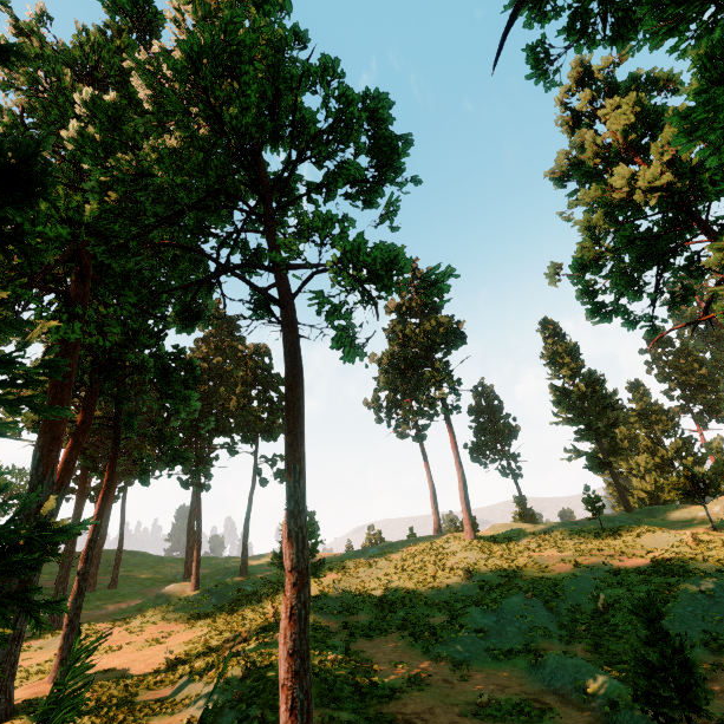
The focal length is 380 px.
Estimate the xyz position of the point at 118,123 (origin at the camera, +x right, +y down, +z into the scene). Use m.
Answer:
(-5.45, -5.34, 8.57)

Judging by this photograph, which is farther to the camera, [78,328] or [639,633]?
[639,633]

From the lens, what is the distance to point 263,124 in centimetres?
1103

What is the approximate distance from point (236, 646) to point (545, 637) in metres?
13.0

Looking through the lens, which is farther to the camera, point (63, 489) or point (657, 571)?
point (657, 571)

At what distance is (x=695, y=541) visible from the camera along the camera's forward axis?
21.4m

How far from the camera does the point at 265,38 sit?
889cm

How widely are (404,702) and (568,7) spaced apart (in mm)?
18209

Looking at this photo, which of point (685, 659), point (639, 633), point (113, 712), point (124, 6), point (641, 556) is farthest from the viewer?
point (641, 556)

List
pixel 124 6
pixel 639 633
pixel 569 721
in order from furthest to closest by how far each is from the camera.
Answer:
pixel 639 633 → pixel 569 721 → pixel 124 6

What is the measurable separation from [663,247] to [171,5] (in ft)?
57.3

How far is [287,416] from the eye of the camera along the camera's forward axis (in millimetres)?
8920

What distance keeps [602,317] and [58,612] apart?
728 inches

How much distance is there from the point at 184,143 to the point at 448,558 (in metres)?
27.9

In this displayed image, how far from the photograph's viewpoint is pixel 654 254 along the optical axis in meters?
14.9

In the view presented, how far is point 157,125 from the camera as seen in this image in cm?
1051

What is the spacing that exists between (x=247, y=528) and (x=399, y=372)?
71.6ft

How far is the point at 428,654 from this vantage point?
15.6 metres

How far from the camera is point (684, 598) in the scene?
15.9 metres

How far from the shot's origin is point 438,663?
48.6 ft

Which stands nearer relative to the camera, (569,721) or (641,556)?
(569,721)

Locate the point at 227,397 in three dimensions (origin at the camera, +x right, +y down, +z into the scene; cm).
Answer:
(-1418, 375, 3983)

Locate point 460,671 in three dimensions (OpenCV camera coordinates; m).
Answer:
(3.68, 11.62, 13.99)
